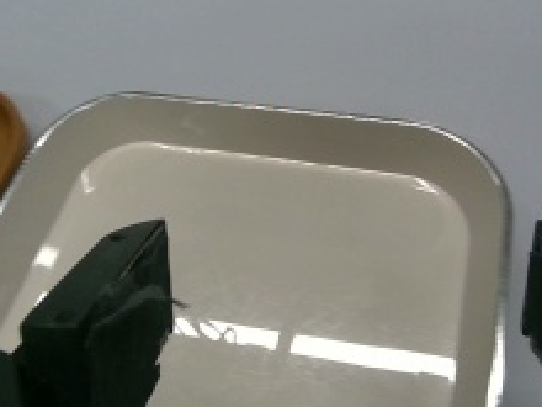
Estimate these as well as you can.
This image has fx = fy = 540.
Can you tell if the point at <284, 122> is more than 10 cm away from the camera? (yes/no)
yes
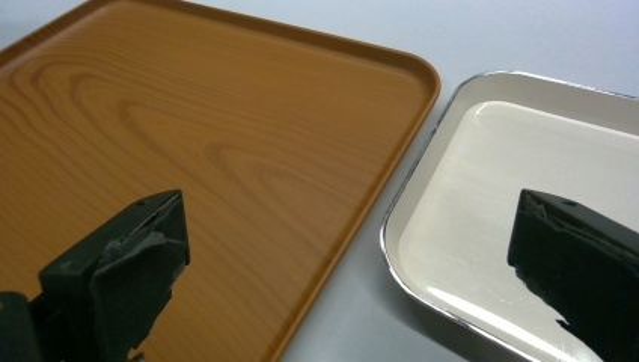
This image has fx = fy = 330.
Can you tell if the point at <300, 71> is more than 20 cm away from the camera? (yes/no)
yes
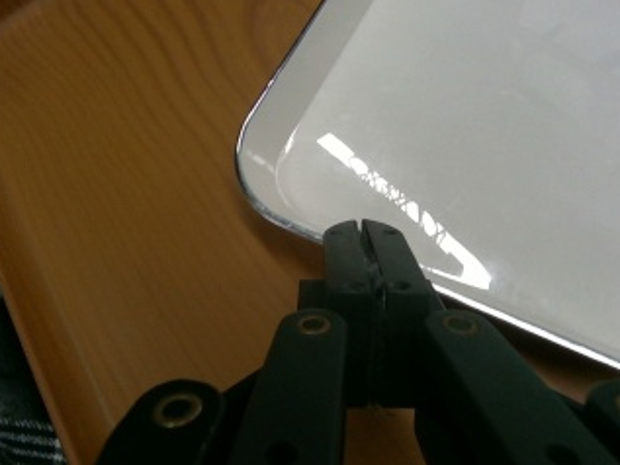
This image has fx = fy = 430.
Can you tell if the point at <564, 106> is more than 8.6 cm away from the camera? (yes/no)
yes
